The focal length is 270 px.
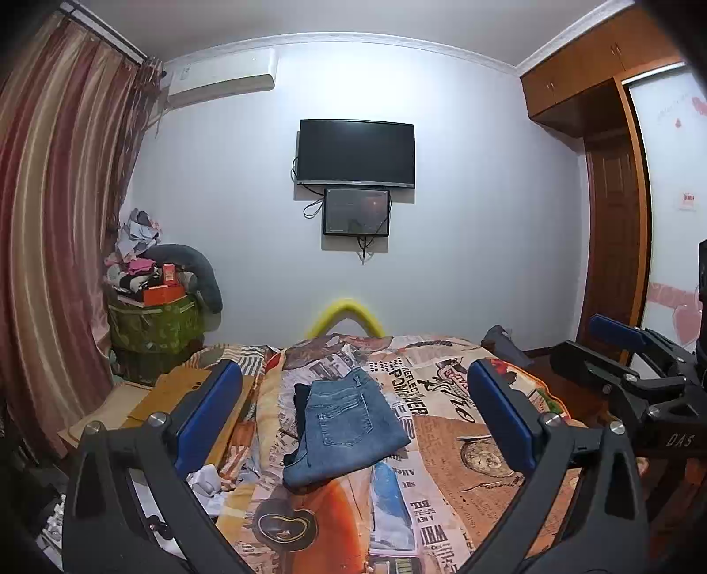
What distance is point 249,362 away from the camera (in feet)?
3.316

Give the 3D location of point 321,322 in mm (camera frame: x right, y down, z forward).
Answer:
(-219, 250, 1746)

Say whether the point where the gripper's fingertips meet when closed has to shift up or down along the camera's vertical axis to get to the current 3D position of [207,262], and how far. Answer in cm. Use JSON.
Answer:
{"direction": "up", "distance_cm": 17.3}

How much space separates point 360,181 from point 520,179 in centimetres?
126.1

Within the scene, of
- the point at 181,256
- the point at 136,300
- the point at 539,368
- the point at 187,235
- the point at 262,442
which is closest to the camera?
the point at 262,442

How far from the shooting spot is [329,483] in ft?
1.295

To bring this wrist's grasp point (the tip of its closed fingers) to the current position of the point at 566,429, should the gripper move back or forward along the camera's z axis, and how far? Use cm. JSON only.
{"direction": "back", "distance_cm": 7.0}

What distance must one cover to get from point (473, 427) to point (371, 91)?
75.90 inches

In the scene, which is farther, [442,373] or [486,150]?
[486,150]

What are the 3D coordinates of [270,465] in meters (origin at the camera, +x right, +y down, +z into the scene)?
(-0.184, 0.393, 0.472)

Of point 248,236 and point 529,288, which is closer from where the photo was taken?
point 248,236

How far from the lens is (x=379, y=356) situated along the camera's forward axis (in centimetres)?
92.1

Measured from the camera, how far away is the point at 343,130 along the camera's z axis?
149.4cm

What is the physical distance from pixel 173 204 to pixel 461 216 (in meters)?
2.014

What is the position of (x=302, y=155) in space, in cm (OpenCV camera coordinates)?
(-32.4, -78.5, 150.5)

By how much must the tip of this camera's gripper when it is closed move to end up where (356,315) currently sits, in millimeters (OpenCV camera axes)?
(10, 167, 1626)

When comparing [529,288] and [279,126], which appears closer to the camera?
[279,126]

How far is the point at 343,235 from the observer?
163.4 cm

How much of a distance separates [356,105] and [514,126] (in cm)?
126.3

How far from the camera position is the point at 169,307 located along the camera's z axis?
49.15 inches

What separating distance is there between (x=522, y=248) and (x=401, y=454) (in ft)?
6.239

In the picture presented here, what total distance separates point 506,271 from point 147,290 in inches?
93.41

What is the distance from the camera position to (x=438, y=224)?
67.49 inches

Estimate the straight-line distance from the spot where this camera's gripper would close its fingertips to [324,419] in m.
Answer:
0.510

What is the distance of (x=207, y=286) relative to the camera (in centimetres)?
153.3

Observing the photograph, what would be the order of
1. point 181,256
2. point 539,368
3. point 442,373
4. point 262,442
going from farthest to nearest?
point 539,368, point 181,256, point 442,373, point 262,442

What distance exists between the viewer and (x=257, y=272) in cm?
167.8
